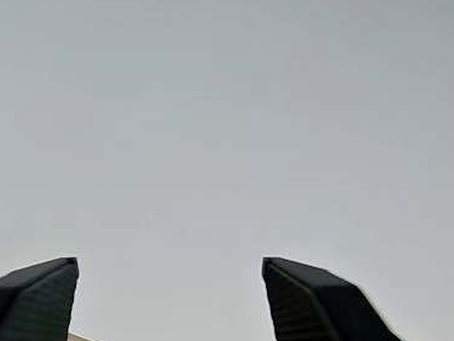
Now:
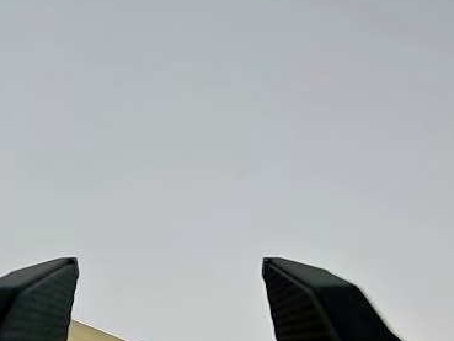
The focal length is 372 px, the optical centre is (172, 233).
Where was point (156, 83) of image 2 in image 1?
[143, 95]
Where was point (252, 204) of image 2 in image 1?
[239, 214]
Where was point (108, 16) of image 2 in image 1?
[95, 31]
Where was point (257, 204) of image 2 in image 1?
[244, 214]
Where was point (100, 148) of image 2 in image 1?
[88, 160]
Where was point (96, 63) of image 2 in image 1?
[83, 77]
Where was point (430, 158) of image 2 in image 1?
[412, 167]
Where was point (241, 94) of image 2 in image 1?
[226, 106]
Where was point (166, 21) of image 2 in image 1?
[152, 35]
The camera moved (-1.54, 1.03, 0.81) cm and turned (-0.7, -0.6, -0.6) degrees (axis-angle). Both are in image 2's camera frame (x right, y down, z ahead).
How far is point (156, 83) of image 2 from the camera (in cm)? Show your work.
Match in image 1: (143, 95)
Lens distortion: small
Corrected for the turn = (143, 95) rotated by (0.7, 0.6, 0.6) degrees = (148, 90)
Shift in x = 148 − 156 = -8 px, too small to triangulate
Depth by eye ≈ 67.9 cm
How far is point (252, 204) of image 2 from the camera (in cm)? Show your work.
Match in image 1: (239, 214)
Lens distortion: small
Corrected for the turn = (239, 214) rotated by (0.7, 0.6, 0.6) degrees = (243, 210)
Shift in x = 243 − 252 = -9 px, too small to triangulate
Depth by eye ≈ 70.3 cm
